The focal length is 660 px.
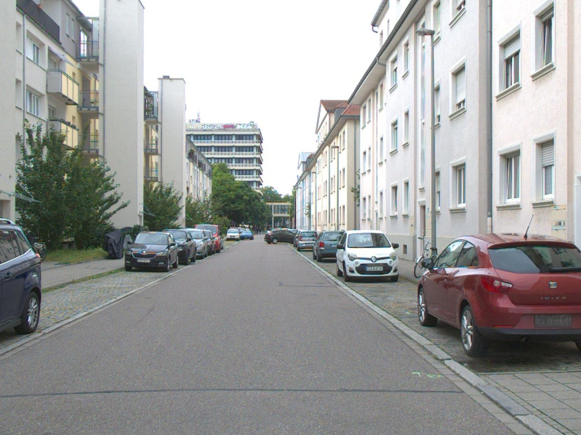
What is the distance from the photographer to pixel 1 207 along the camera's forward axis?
22.3m

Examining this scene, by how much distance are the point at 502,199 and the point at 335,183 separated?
44360 mm

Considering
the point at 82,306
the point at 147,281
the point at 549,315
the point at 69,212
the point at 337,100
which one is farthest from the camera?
the point at 337,100

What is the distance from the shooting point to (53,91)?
126 ft

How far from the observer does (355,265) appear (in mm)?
19481

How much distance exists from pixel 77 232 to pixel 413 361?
3066cm

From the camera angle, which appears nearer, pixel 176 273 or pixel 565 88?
pixel 565 88

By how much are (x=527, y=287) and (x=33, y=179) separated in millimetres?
25346

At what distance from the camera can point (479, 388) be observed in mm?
6344

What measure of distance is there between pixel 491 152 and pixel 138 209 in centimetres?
2998

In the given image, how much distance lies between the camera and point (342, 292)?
1630cm

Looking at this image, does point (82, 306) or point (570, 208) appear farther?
point (570, 208)

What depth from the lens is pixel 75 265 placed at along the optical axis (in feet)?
82.9

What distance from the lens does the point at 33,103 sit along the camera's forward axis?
3711 centimetres

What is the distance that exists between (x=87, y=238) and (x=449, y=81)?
2137cm

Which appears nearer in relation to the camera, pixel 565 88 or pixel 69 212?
pixel 565 88

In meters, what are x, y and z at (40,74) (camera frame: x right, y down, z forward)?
(-14.01, -7.67, 37.23)

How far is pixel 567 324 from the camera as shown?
7064 millimetres

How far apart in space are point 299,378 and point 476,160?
15.1 m

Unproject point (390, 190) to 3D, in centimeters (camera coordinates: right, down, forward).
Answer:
(517, -135, 3425)

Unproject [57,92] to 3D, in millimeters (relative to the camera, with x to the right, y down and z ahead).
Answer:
(-13447, -6904, 38369)

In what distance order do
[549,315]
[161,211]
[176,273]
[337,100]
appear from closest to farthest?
[549,315] → [176,273] → [161,211] → [337,100]

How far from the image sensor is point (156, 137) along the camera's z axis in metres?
77.1
